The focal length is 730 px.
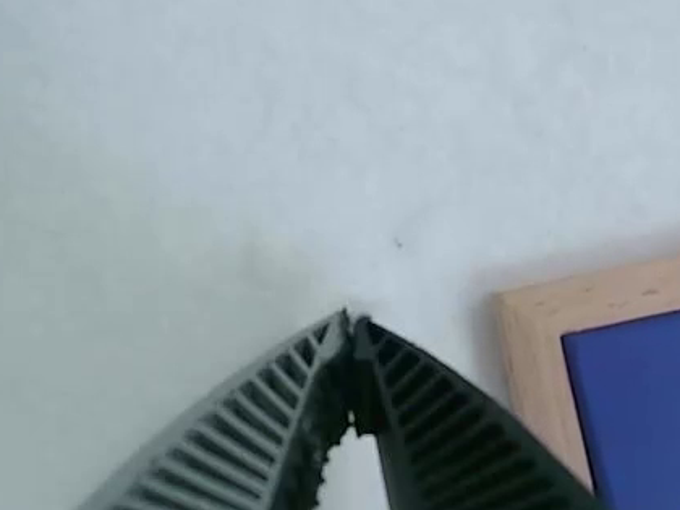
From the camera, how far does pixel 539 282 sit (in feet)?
0.47

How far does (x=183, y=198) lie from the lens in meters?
0.15

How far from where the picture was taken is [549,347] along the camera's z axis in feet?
0.45

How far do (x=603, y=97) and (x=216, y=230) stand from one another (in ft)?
0.27

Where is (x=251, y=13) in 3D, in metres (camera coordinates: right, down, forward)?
(-0.018, -0.049, 0.149)

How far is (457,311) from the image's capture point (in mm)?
144

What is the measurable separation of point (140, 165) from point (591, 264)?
9.3 centimetres

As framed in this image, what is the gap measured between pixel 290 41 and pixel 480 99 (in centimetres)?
4.0

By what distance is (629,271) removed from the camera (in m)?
0.14

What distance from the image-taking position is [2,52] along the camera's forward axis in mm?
156

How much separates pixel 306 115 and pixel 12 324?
73 millimetres

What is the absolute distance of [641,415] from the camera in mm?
133

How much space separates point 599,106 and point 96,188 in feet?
0.34

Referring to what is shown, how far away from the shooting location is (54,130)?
155 mm

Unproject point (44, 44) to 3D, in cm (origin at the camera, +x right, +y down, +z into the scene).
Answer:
(-6.1, -4.4, 15.5)

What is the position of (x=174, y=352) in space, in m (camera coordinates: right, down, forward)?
(-0.033, 0.019, 0.151)

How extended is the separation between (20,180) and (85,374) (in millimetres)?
42

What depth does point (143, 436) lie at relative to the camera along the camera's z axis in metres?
0.15
